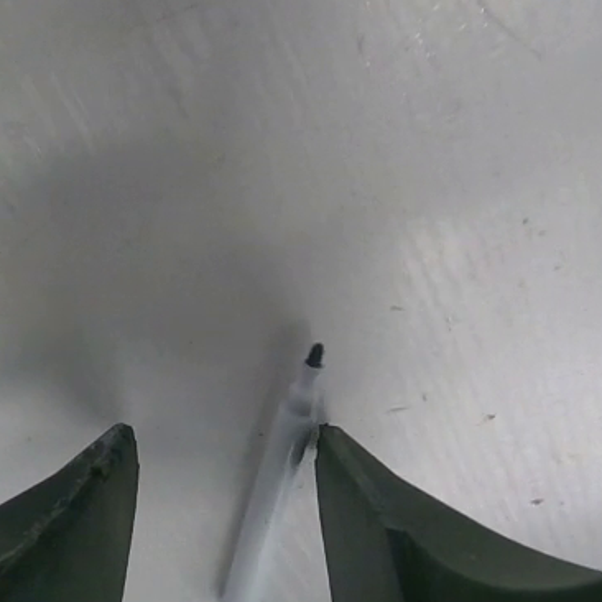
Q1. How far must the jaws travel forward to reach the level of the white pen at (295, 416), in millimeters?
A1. Around 5 millimeters to go.

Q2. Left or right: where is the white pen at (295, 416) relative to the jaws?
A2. I'm going with right.

